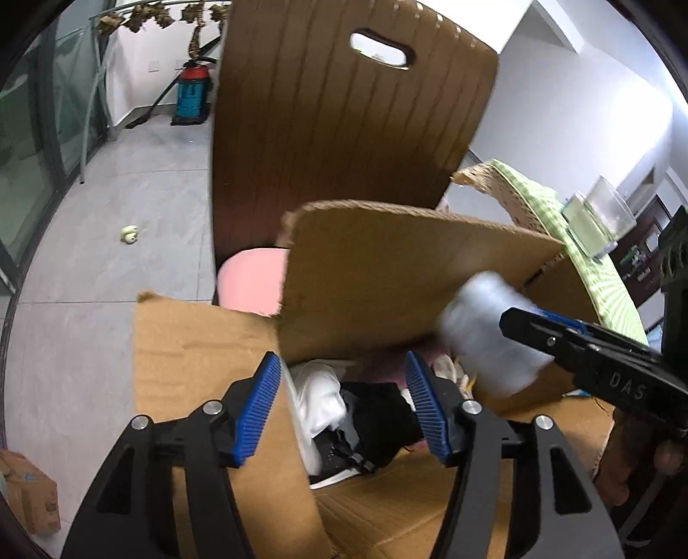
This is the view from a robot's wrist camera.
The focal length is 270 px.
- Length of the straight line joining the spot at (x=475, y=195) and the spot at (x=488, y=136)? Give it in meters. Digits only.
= 1.55
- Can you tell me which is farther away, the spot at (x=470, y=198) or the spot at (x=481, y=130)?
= spot at (x=481, y=130)
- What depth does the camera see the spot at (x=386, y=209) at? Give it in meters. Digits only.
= 0.11
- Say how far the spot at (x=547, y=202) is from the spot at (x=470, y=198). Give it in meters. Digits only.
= 2.10
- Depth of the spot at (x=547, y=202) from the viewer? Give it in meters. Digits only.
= 0.25
